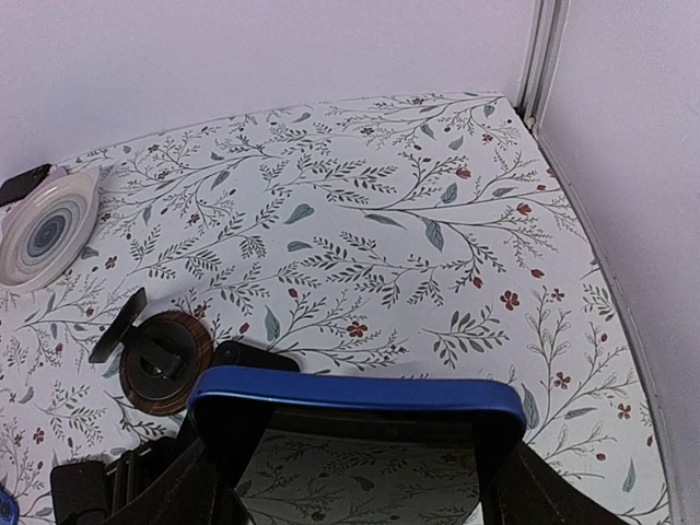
Input: At what distance from the camera does the point at (534,56) appear (centimeters)?
Output: 39.3
Input: the depth at the point at (315,448) (centimeters)?
Output: 7.1
Input: Say the depth of the point at (579,388). Answer in centimeters.
Output: 23.7
Input: Can you tell me whether the point at (130,430) or the point at (345,211) is closer to the camera?
Output: point at (130,430)
